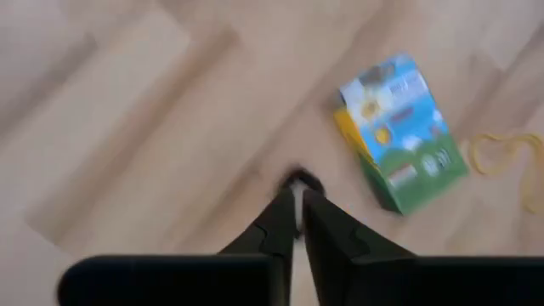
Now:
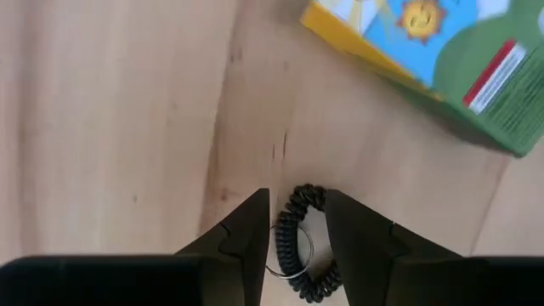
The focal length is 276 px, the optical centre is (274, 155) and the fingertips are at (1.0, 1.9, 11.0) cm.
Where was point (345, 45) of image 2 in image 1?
[348, 131]
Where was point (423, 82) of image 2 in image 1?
[374, 160]
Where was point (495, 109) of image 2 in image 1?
[399, 189]
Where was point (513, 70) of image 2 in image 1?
[410, 177]
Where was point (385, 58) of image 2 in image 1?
[363, 142]
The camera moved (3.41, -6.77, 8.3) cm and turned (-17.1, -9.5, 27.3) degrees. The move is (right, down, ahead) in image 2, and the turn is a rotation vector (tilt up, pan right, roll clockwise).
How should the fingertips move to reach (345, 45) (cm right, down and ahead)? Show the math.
In image 1: (348, 131)
Lens distortion: small
With the camera's turn undone = (348, 131) rotated by (17.1, 9.5, -27.3) degrees = (364, -8)
Shift in y = -8 - 45 = -53 px
Pixels from centre = -8 - 155 = -163 px
Depth = (focal length * move down - pixels from centre * move ahead) / shift = (276 * (-6.77) - (-163) * 8.3) / (-53) = (-1868.52 - (-1352.9)) / (-53) = -515.62 / (-53) = 9.7 cm
Right of the camera = (x - centre x) * depth / focal length = (345 - 274) * 9.7 / 276 = 2.5 cm
Down from the camera = (y - centre y) * depth / focal length = (45 - 155) * 9.7 / 276 = -3.9 cm
From the fingertips = (right, down, depth) - fingertips = (2.5, -3.9, 9.7) - (1.0, 1.9, 11.0) = (1.5, -5.8, -1.3) cm
Would closing now pinch that exact spot? no
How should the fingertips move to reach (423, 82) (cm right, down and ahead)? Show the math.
In image 1: (374, 160)
Lens distortion: small
With the camera's turn undone = (374, 160) rotated by (17.1, 9.5, -27.3) degrees = (406, 9)
Shift in y = 9 - 82 = -73 px
Pixels from centre = 9 - 155 = -146 px
Depth = (focal length * move down - pixels from centre * move ahead) / shift = (276 * (-6.77) - (-146) * 8.3) / (-73) = (-1868.52 - (-1211.8)) / (-73) = -656.72 / (-73) = 9.0 cm
Right of the camera = (x - centre x) * depth / focal length = (423 - 274) * 9.0 / 276 = 4.9 cm
Down from the camera = (y - centre y) * depth / focal length = (82 - 155) * 9.0 / 276 = -2.4 cm
From the fingertips = (right, down, depth) - fingertips = (4.9, -2.4, 9.0) - (1.0, 1.9, 11.0) = (3.9, -4.3, -2.0) cm
Would closing now pinch that exact spot? no
